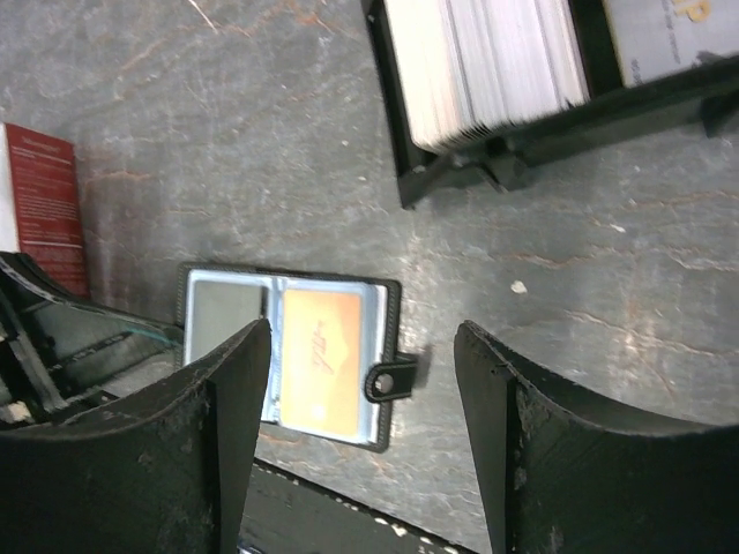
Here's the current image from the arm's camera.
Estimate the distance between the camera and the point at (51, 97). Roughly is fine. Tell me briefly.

About 16 inches.

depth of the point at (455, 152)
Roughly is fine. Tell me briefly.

The point at (455, 152) sits about 7 inches away.

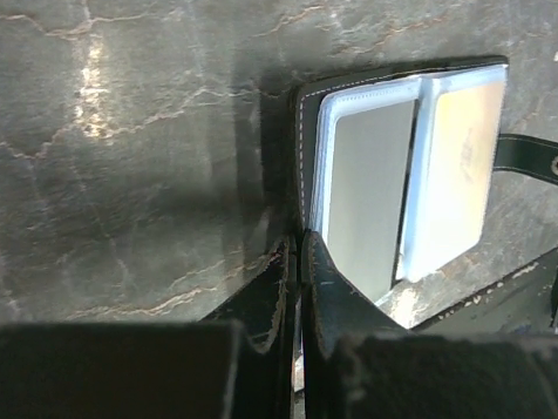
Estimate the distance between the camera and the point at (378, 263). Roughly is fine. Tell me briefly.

About 8 inches.

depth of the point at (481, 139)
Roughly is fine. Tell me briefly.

The point at (481, 139) sits about 8 inches away.

